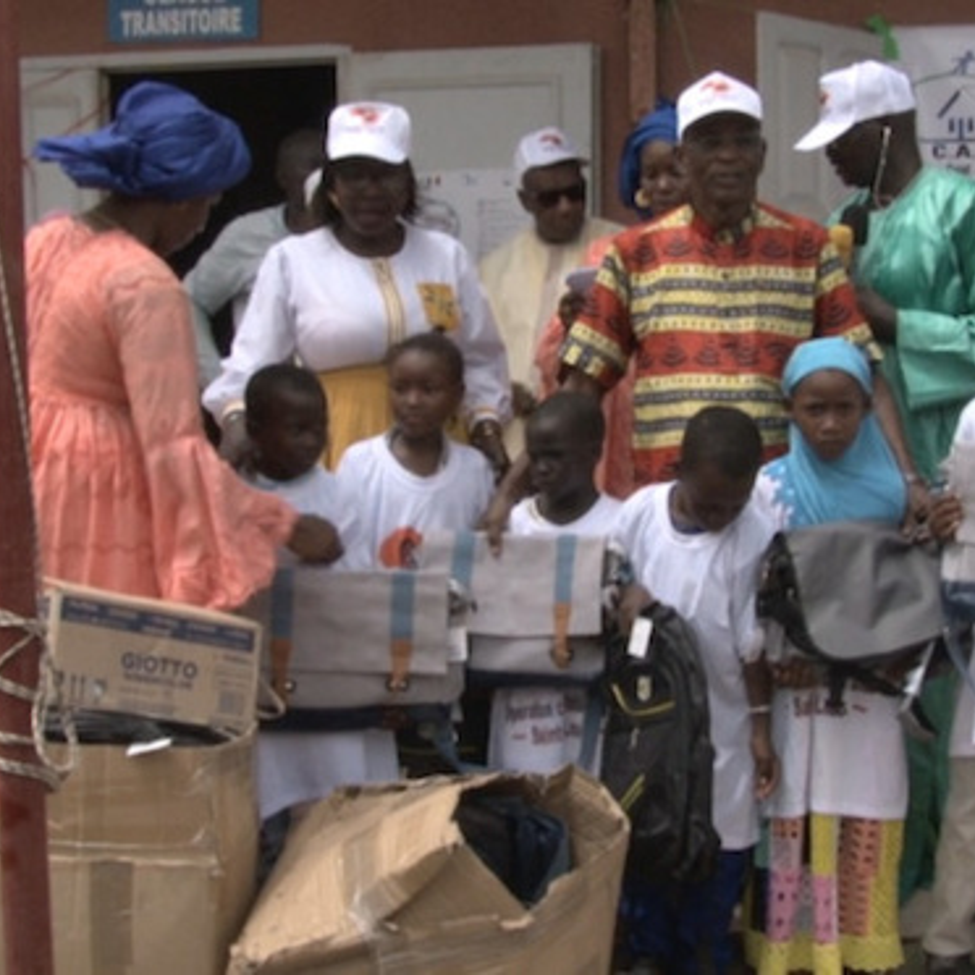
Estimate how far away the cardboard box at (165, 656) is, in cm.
343.8
